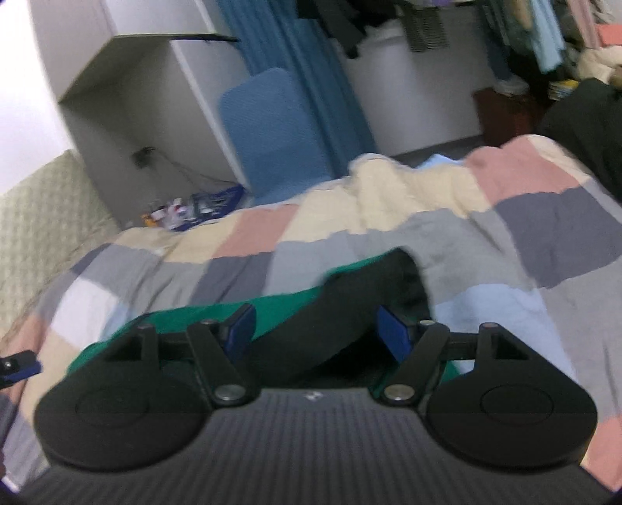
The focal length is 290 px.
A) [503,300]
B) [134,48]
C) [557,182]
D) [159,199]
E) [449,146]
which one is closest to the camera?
[503,300]

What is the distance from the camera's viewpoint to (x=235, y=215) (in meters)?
0.724

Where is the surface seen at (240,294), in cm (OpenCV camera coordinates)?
(-12.3, 8.1, 44.8)

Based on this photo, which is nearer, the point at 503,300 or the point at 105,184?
the point at 503,300

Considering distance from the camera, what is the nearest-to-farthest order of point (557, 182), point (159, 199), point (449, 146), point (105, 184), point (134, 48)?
1. point (557, 182)
2. point (134, 48)
3. point (105, 184)
4. point (159, 199)
5. point (449, 146)

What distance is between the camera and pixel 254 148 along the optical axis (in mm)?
1259

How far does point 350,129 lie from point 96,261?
1803 mm

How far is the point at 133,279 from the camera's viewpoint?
0.558 meters

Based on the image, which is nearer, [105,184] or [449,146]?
[105,184]

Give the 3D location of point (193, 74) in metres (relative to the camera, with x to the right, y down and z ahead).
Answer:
(-0.550, -0.762, 1.040)

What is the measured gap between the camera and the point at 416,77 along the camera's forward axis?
1.800 meters

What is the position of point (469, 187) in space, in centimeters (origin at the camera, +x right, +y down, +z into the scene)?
(23.5, -8.7, 39.3)

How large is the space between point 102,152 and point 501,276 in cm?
145.3

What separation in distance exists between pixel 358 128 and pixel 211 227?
1.640m

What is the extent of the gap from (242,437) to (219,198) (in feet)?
4.404

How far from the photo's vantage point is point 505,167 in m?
0.381

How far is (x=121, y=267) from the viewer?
0.580m

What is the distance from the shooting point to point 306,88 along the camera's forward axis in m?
1.749

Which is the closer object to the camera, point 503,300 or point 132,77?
point 503,300

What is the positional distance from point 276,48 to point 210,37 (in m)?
0.609

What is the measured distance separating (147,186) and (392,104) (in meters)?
1.782

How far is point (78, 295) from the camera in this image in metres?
0.491

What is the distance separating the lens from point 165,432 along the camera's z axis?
4.2cm
